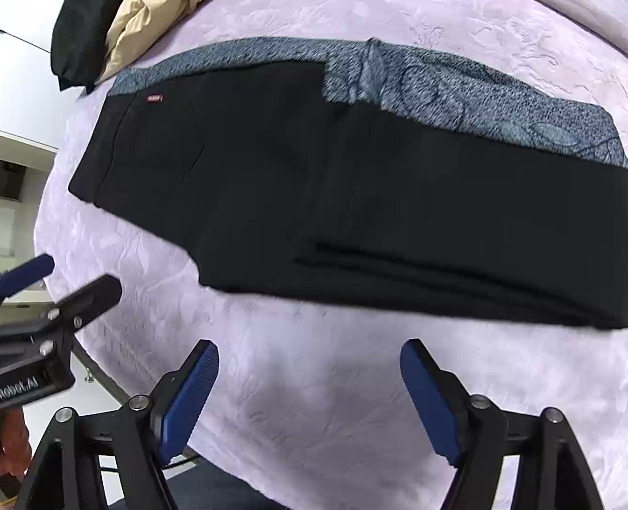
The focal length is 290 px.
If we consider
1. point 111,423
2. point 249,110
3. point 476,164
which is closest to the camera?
point 111,423

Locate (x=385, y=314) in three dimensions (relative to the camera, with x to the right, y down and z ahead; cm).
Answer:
(4.3, 3.5, 16.4)

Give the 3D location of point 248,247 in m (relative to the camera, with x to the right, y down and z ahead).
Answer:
(-0.041, -0.005, 0.178)

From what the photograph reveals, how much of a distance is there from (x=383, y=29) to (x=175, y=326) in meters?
0.305

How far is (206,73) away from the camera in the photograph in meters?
0.210

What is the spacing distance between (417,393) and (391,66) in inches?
6.81

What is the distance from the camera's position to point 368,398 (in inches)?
6.23

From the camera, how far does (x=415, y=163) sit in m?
0.138

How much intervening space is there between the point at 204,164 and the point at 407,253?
0.542ft

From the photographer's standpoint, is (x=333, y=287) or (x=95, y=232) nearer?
(x=333, y=287)

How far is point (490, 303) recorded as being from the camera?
135mm

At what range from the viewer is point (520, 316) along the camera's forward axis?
133mm

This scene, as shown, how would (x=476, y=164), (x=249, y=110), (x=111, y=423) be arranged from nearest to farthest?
(x=111, y=423)
(x=476, y=164)
(x=249, y=110)

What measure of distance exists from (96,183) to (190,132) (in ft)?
0.490

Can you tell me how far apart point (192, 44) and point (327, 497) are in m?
0.457

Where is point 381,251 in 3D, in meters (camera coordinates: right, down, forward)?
(0.033, -0.002, 0.137)

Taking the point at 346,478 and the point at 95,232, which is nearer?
the point at 346,478

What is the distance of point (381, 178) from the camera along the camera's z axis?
0.137 m

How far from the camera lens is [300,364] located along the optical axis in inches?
6.78

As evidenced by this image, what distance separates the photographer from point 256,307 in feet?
0.612

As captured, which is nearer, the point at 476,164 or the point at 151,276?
the point at 476,164

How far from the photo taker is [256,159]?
18.7 cm

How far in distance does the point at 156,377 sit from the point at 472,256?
0.848ft
